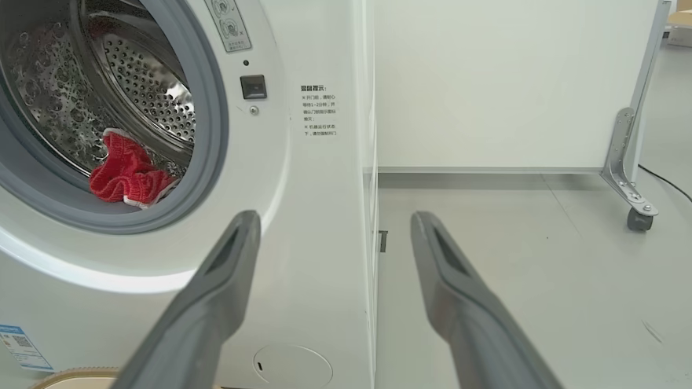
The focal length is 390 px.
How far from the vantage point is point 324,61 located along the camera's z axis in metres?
0.309

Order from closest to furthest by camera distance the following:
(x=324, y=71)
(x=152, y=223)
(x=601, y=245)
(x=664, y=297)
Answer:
(x=324, y=71) < (x=152, y=223) < (x=664, y=297) < (x=601, y=245)

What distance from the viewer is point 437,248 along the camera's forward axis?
10.5 centimetres

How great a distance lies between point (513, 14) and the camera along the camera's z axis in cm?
81.6

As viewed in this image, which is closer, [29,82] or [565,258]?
[29,82]

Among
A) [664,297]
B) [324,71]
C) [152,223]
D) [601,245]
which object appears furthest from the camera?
[601,245]

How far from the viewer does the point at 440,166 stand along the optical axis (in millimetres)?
995

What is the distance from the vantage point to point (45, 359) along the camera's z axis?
0.533 m

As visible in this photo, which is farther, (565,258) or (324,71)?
(565,258)

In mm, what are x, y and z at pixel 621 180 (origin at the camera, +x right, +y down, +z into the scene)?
(642, -33, 927)

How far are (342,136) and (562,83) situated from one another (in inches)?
29.20

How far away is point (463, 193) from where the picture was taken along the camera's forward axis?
40.89 inches

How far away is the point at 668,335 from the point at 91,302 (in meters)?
0.856

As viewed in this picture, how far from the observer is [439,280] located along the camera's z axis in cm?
9.6

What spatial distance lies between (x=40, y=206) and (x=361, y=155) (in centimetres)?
37.3

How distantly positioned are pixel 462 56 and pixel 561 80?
0.733 ft

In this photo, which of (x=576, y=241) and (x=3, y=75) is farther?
(x=576, y=241)

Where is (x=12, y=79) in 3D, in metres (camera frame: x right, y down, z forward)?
(-0.399, -0.139, 0.431)

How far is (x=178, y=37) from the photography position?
12.35 inches

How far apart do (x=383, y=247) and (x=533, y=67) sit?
50.5 centimetres

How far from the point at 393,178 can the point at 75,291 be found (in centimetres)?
85.3

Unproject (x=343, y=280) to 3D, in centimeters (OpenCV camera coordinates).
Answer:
(-0.3, 9.5, 41.9)

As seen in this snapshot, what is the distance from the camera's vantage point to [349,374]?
0.497 metres
